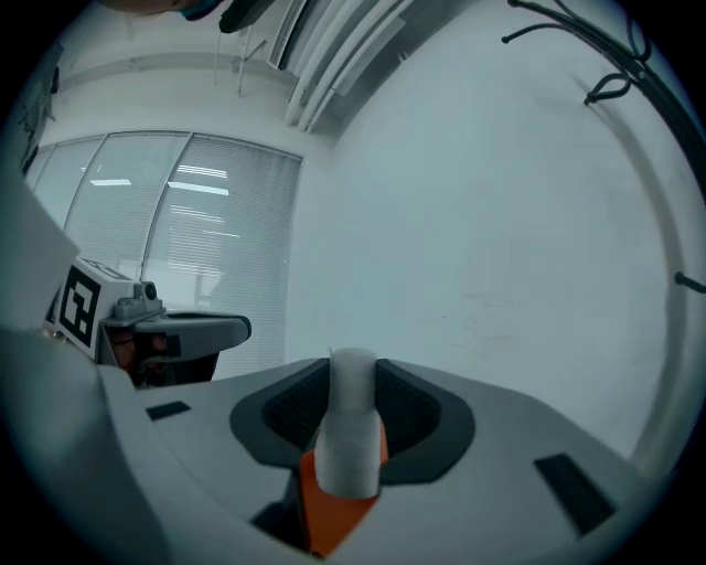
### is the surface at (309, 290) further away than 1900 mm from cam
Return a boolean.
False

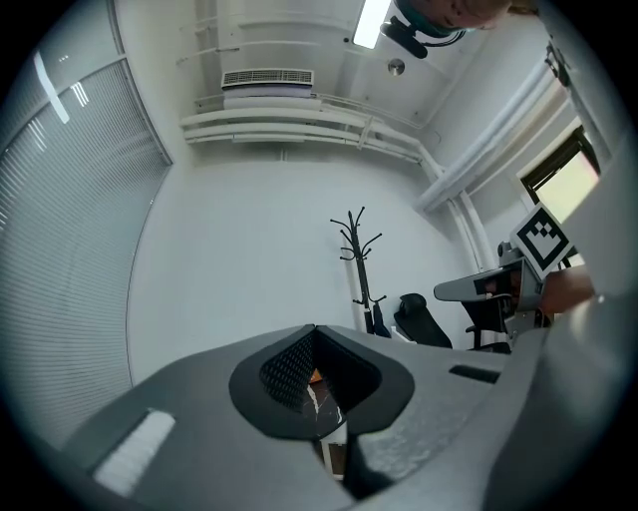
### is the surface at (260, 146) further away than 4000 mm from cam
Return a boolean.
False

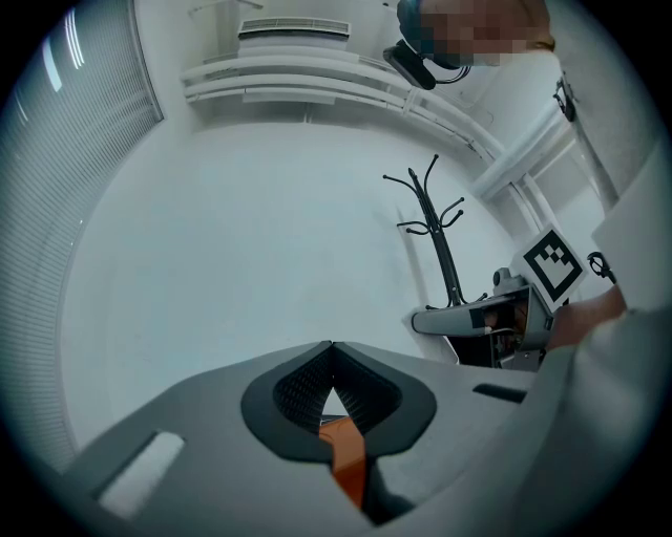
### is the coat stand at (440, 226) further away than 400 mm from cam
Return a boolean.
True

